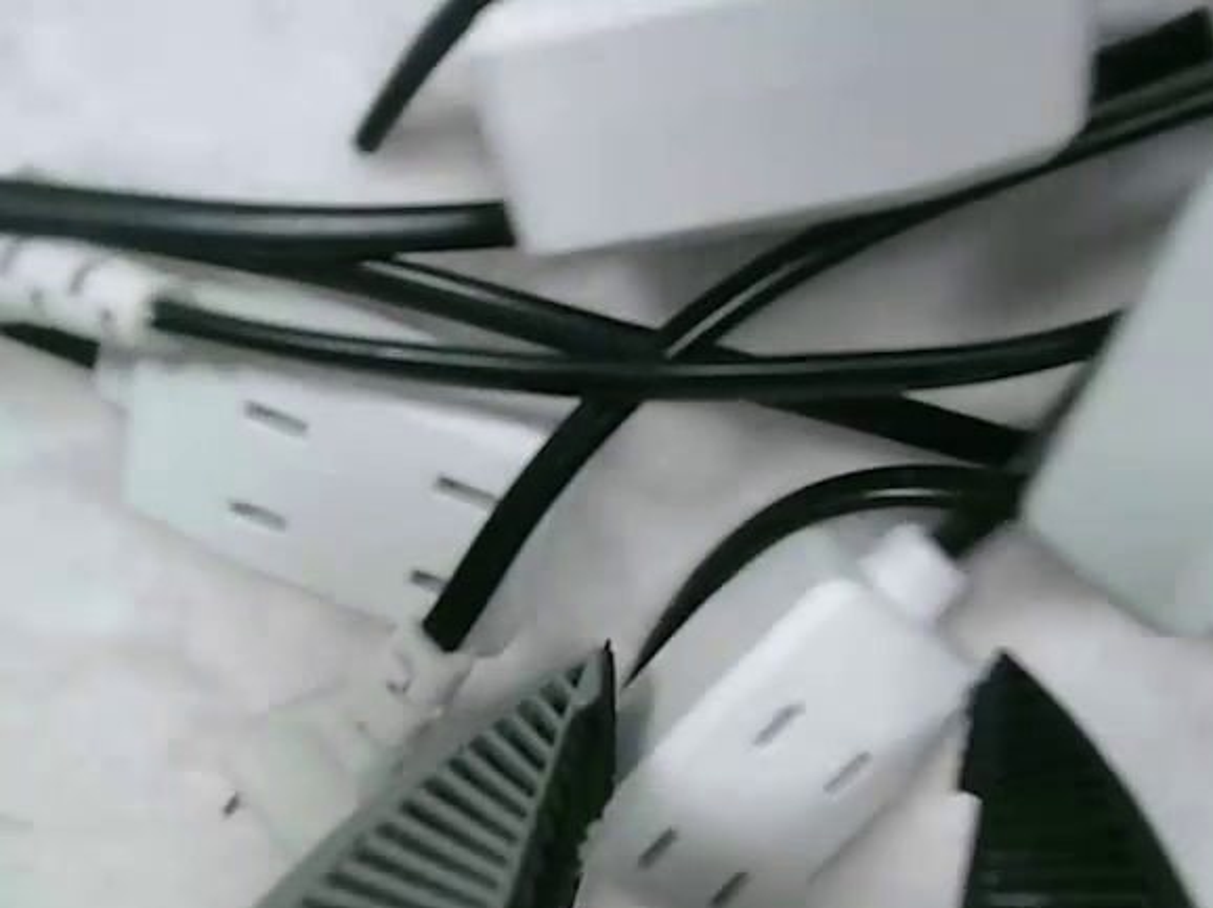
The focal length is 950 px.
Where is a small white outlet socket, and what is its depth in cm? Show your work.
Pixel: (767, 766)
Opposite edges: (650, 895), (962, 583)
Span in the image = √((962 − 650)² + (895 − 583)²) = 441 px
Actual span ≈ 5.9 cm
Depth = focal length × actual span ÷ span in the image = 950 × 5.9 ÷ 441 = 12.7 cm
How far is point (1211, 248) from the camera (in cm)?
6.9
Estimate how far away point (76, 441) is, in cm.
12.5
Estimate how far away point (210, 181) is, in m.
0.110
